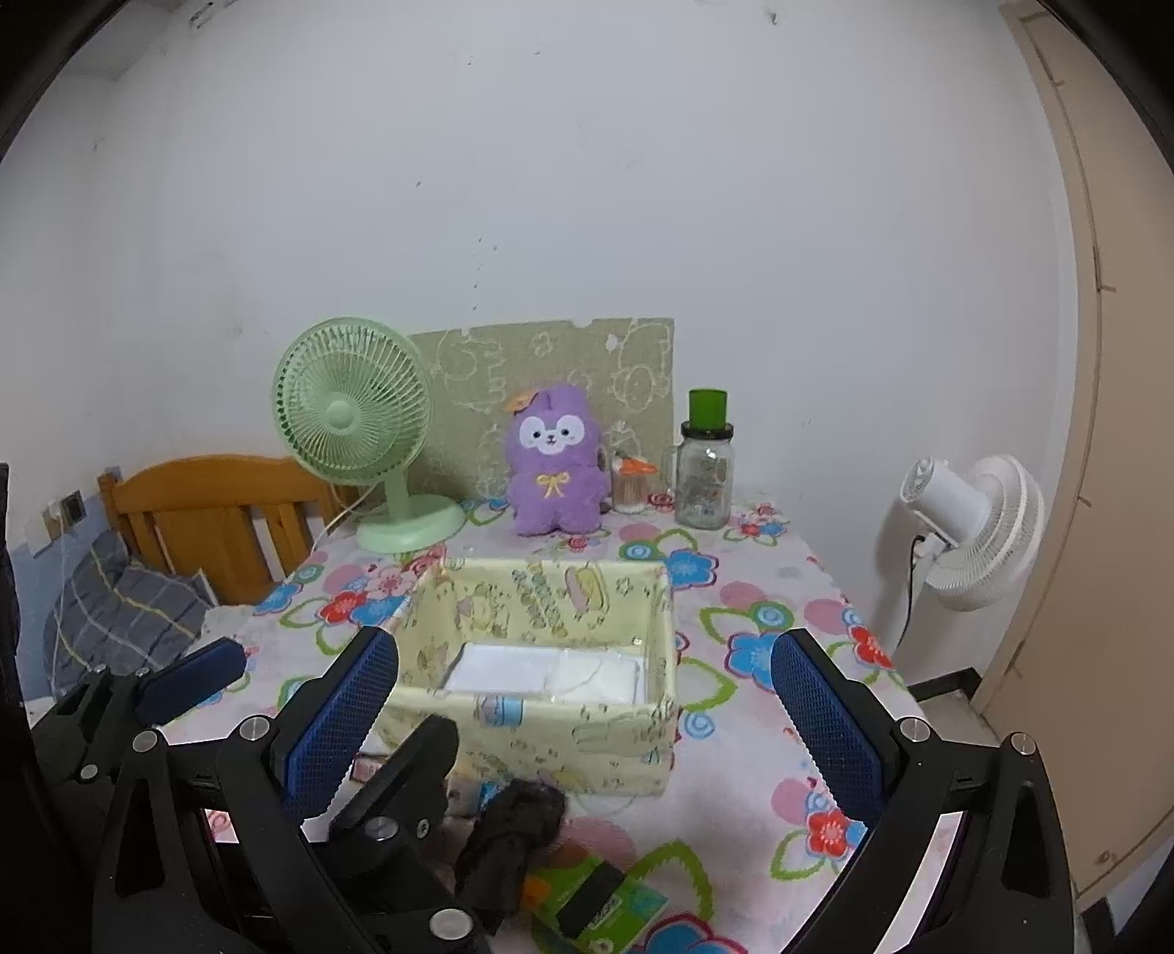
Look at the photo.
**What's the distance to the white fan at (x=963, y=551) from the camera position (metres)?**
0.547 m.

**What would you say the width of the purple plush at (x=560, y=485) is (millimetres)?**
126 mm.

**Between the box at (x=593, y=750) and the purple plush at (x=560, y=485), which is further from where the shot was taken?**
The purple plush.

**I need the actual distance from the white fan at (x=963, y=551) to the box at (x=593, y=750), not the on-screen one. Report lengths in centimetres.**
70.1 cm.

